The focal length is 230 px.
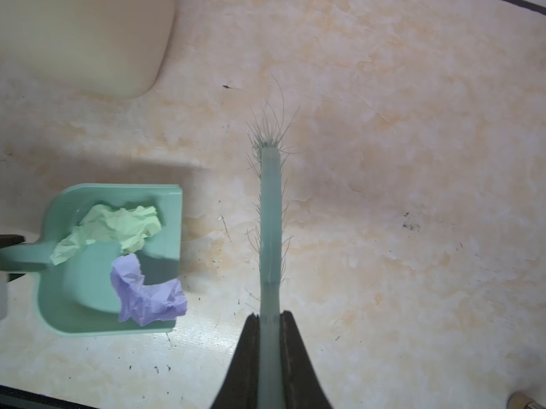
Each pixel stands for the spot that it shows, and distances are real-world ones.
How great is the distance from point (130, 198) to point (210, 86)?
0.18 m

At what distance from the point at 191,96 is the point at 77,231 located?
0.21 meters

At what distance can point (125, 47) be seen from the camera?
237 millimetres

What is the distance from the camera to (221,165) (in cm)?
31.5

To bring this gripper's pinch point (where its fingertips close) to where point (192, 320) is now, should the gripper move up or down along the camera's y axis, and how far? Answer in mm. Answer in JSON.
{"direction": "down", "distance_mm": 89}

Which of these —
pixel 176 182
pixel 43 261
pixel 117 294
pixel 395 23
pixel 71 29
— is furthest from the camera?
pixel 395 23

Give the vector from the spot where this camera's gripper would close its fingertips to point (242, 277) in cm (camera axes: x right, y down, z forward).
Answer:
(-3.8, 4.2, 20.6)

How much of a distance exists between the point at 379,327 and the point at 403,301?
0.155 ft

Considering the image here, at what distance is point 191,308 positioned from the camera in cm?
29.3

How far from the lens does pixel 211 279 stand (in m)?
0.30

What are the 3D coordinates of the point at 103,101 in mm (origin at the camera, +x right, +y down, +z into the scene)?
(-235, -134, 308)

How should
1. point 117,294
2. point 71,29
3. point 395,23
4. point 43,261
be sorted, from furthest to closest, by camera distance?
point 395,23, point 117,294, point 43,261, point 71,29

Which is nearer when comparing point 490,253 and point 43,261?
point 43,261

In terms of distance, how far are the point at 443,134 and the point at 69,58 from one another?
499 mm

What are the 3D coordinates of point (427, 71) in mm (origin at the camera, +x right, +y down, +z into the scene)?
(248, -201, 364)

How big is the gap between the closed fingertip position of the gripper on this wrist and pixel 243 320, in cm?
22.4

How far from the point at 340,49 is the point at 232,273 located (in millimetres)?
355

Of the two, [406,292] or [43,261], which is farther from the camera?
[406,292]

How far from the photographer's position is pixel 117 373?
278 mm

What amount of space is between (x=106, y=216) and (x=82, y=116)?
0.16 m

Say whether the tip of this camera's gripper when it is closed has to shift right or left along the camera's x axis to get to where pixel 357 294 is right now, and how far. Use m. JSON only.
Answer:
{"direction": "right", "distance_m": 0.115}

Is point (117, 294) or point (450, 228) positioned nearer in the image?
point (117, 294)

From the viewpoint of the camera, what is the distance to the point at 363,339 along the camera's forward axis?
0.31 m

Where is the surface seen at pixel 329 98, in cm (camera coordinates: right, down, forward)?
(8.4, -15.1, 34.2)

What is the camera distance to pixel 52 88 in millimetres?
303

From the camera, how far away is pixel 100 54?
0.23 m

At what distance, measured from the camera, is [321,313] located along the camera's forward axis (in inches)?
12.13
